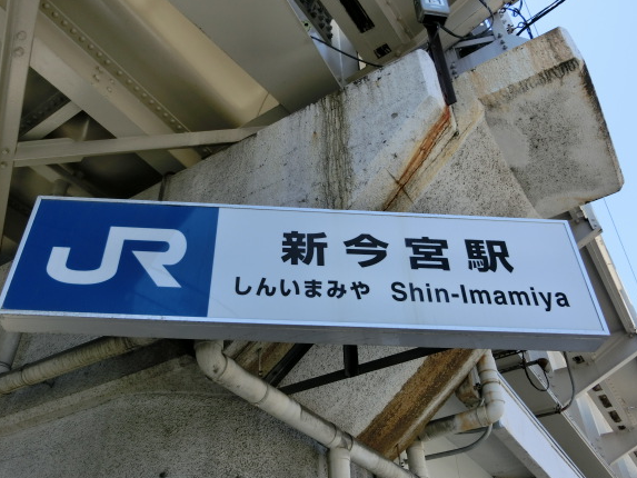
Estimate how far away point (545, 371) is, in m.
5.715
